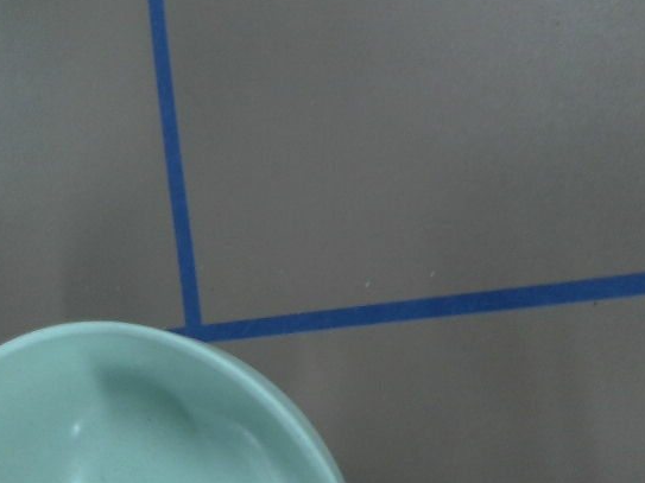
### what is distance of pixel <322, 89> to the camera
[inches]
About 11.6 inches.

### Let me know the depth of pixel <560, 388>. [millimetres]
Somewhere near 252 millimetres.

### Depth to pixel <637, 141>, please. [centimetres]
Somewhere near 25.4 centimetres.

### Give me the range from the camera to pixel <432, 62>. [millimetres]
The depth is 281 millimetres.

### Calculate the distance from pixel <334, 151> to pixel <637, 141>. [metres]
~0.142 metres

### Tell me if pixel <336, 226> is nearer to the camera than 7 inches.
No

